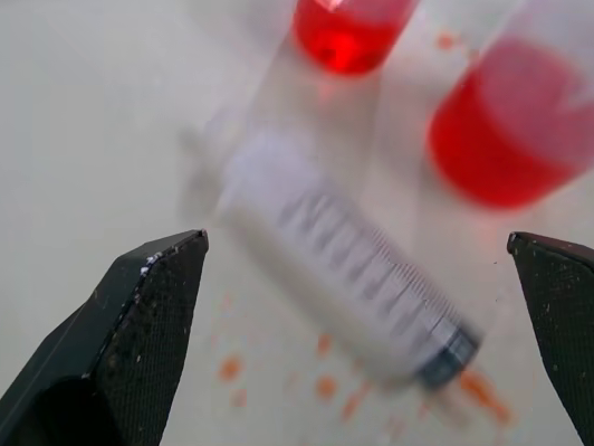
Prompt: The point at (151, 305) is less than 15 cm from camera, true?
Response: Yes.

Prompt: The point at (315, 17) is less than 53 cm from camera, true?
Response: Yes.

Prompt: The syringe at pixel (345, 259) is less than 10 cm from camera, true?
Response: No.

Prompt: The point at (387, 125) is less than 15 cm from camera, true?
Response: No.

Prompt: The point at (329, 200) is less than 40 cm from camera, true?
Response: Yes.

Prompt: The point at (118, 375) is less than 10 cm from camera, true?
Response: Yes.

